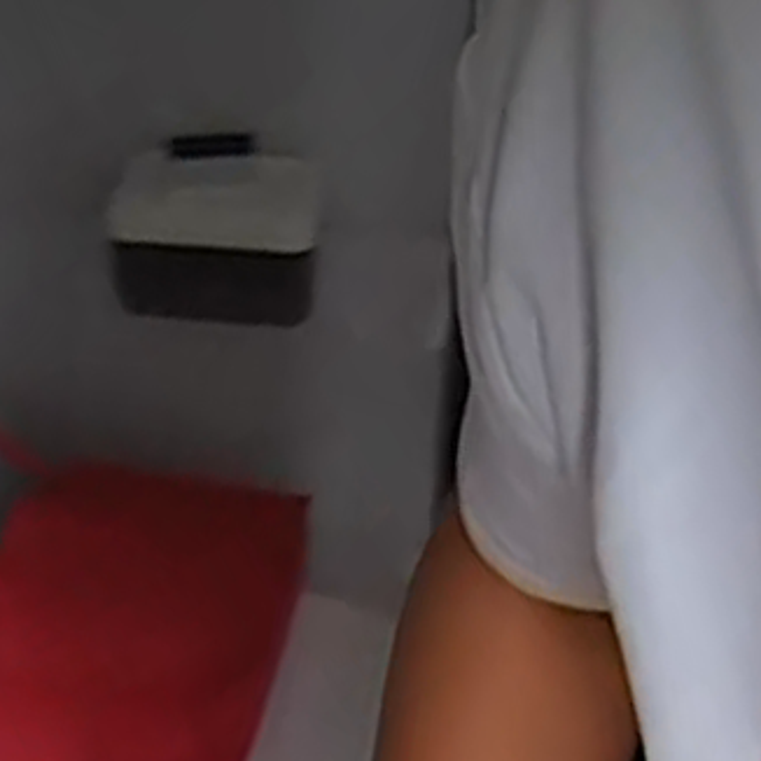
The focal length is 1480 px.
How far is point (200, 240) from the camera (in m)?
1.317
